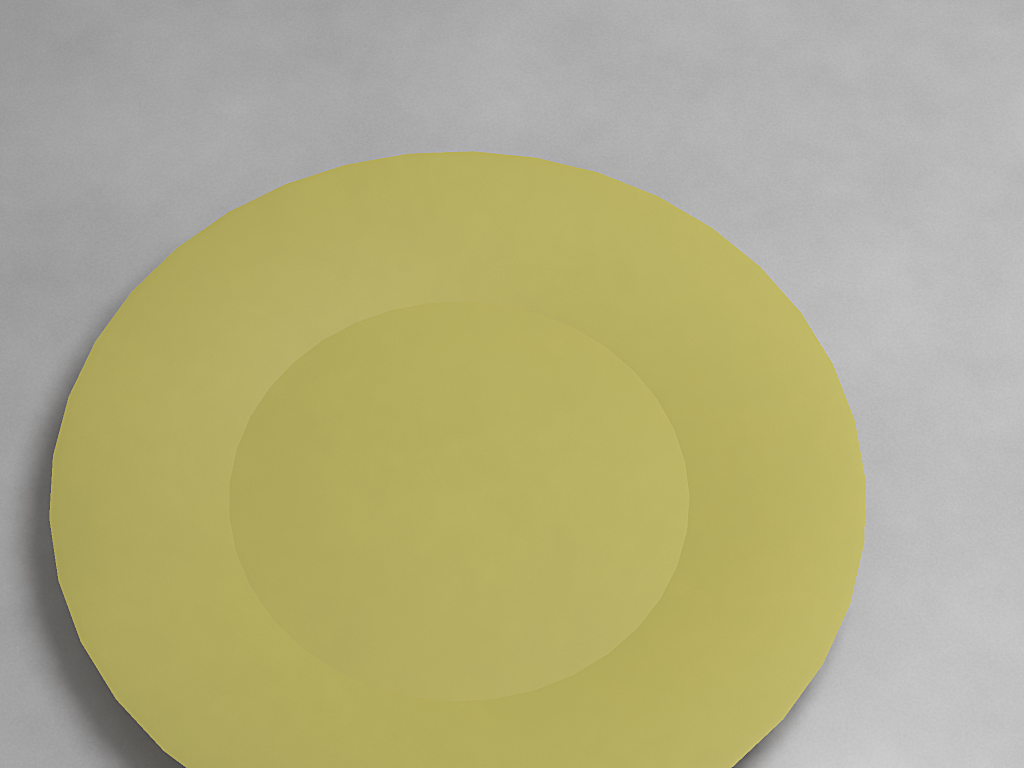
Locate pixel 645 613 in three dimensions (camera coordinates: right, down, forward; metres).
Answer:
(0.039, 0.067, 0.624)

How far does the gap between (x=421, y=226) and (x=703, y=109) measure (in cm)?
11.4

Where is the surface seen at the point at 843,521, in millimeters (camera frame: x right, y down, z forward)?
(98, 41, 629)

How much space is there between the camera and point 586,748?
23.34 inches

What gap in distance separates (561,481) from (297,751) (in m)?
0.119

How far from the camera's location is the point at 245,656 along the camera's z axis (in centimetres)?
60.8

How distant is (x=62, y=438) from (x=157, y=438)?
0.092ft

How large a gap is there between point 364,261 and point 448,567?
111 mm

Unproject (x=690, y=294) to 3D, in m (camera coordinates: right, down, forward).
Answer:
(0.057, -0.028, 0.676)

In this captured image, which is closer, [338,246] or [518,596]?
[518,596]

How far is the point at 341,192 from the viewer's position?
2.269 feet

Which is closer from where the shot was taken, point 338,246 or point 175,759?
point 175,759

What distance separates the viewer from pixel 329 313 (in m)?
0.677

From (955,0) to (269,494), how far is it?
1.025 ft

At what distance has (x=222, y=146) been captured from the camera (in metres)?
0.721

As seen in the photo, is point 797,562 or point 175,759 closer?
point 175,759

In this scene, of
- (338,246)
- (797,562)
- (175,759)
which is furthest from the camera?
(338,246)

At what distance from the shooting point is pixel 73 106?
28.68 inches

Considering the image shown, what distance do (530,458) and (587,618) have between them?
57mm

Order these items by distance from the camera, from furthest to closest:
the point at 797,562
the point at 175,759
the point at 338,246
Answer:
1. the point at 338,246
2. the point at 797,562
3. the point at 175,759

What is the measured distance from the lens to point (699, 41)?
29.57 inches

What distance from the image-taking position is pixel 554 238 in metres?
0.688

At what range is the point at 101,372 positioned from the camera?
65.1 centimetres
